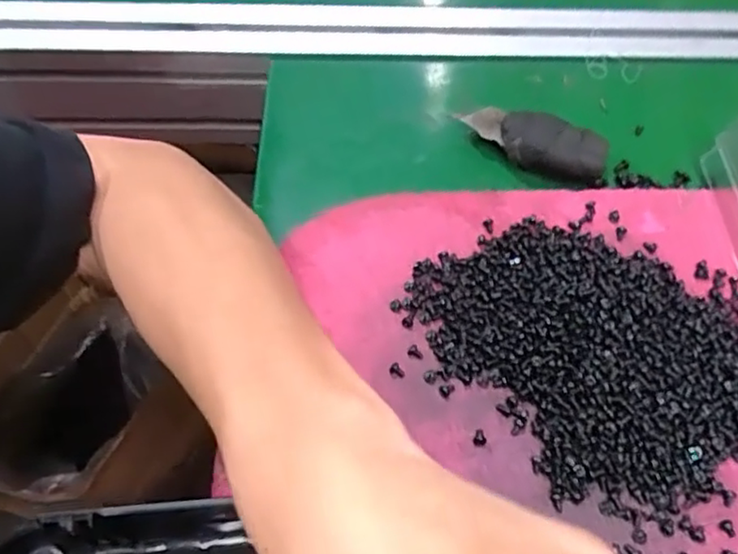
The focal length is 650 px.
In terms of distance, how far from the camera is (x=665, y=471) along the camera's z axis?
252mm

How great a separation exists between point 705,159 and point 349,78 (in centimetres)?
19.6

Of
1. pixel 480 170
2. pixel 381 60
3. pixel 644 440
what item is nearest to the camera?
pixel 644 440

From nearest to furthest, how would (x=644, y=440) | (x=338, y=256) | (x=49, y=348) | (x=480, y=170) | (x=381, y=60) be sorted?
1. (x=644, y=440)
2. (x=338, y=256)
3. (x=480, y=170)
4. (x=381, y=60)
5. (x=49, y=348)

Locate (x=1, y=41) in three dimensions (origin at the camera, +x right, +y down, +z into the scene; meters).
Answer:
(-0.214, -0.137, 0.393)

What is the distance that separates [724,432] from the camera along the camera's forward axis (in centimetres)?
25.7

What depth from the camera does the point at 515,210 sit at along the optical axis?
315 millimetres

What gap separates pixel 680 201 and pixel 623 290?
0.069 metres

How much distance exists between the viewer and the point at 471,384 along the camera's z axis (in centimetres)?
27.3

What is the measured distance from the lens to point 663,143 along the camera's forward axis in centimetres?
34.8

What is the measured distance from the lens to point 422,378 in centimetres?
27.5

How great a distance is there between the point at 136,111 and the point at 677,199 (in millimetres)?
330

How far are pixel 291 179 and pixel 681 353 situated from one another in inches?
7.91

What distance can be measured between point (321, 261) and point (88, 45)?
209mm

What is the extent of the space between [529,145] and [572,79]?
0.221ft

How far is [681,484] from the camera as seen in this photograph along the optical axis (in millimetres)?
250

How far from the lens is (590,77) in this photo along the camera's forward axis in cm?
35.5

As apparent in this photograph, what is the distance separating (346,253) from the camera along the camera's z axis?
0.991 ft

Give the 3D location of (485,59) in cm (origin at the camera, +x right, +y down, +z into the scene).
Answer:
(6.8, -12.6, 37.5)

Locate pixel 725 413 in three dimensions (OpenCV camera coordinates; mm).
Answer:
(145, 55, 259)

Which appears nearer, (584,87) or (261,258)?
(261,258)

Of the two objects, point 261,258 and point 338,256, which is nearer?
point 261,258

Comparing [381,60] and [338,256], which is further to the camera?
[381,60]
